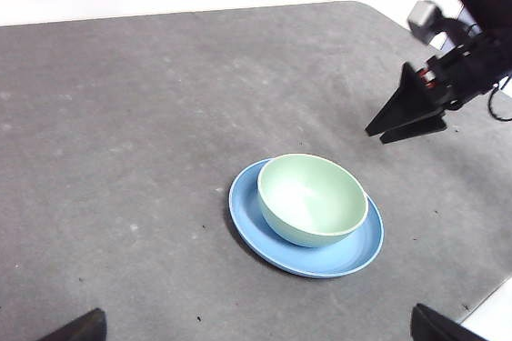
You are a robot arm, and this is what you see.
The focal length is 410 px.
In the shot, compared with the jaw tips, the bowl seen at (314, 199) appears higher.
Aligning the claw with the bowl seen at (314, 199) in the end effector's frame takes 7.0 centimeters to the right and 9.7 centimeters down.
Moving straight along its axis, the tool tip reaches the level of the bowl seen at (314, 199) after 41.7 centimeters.
